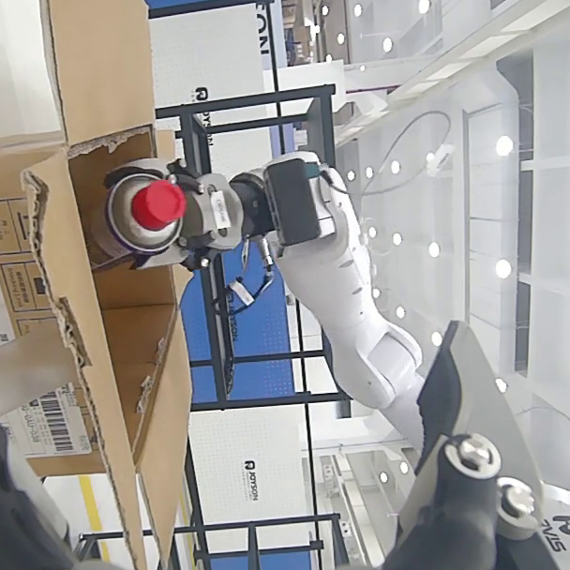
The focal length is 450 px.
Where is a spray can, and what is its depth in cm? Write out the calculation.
Position in the image: (141, 216)
Edges: (126, 176), (144, 256)
Span in pixels = sqrt((144 - 126)^2 + (256 - 176)^2) = 82 px
True span: about 6.4 cm
Depth = focal length * true span / span in pixels = 450 * 6.4 / 82 = 35.1 cm
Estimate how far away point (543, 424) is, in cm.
469.1
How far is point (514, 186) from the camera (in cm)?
481.8
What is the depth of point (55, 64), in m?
0.23
